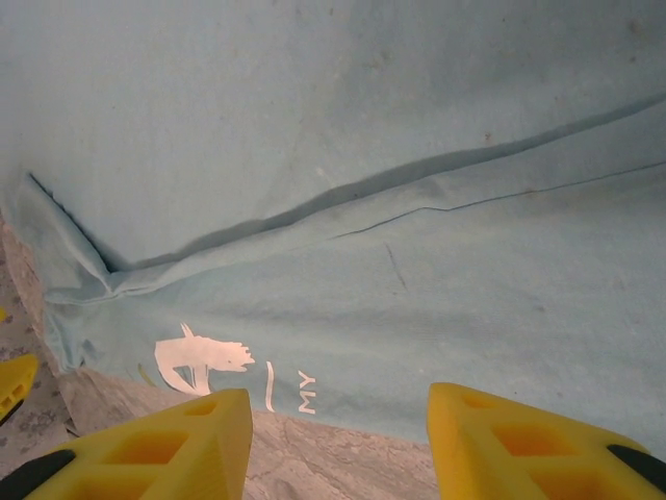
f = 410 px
pixel (203, 476) camera range:
65 millimetres
camera range to pixel (445, 396):
82 millimetres
depth gap pixel (417, 50) vs pixel (623, 224):
21 millimetres
sensor-to-pixel (267, 73) distance:
186 millimetres
